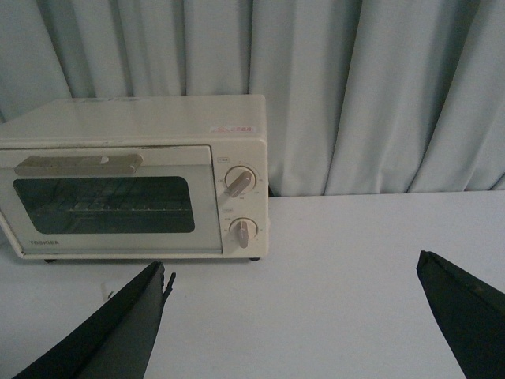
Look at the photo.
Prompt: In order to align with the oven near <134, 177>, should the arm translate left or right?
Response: left

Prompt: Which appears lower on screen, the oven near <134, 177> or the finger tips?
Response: the finger tips

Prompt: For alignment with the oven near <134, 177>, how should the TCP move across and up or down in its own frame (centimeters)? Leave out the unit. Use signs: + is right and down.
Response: (-15.2, 10.3)

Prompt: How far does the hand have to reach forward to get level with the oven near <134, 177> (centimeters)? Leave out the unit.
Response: 26.1

